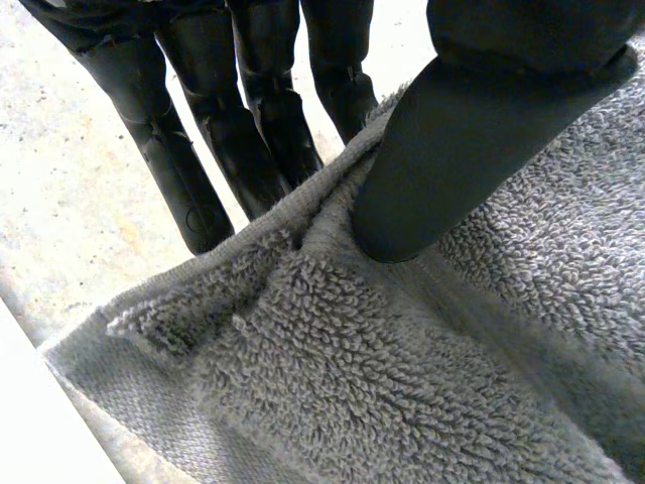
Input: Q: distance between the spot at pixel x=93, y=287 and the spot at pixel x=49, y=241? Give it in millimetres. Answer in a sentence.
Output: From the spot at pixel x=93, y=287 to the spot at pixel x=49, y=241 it is 107 mm.
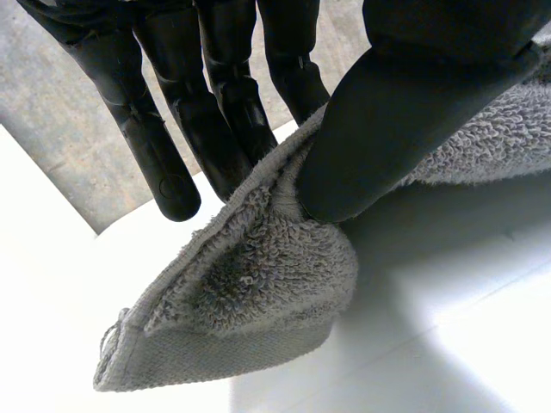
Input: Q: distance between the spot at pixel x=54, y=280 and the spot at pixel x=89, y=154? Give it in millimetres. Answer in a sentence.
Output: From the spot at pixel x=54, y=280 to the spot at pixel x=89, y=154 it is 236 mm.
